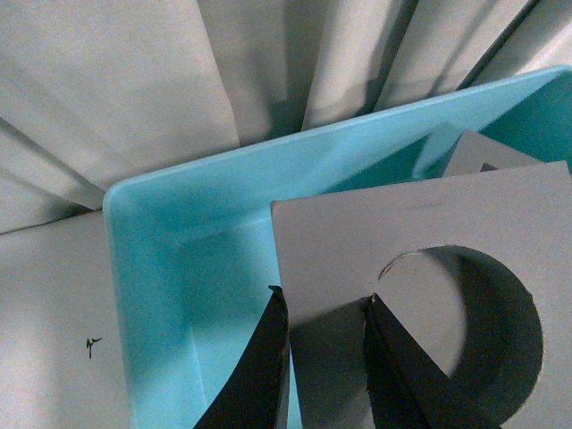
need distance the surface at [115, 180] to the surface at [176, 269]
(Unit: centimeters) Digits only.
8.3

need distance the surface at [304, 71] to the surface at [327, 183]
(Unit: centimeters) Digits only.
8.9

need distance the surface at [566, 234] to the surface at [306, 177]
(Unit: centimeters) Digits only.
17.6

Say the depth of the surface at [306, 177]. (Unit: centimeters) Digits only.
26.1

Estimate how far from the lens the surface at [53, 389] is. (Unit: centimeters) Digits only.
26.4

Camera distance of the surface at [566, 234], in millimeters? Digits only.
101

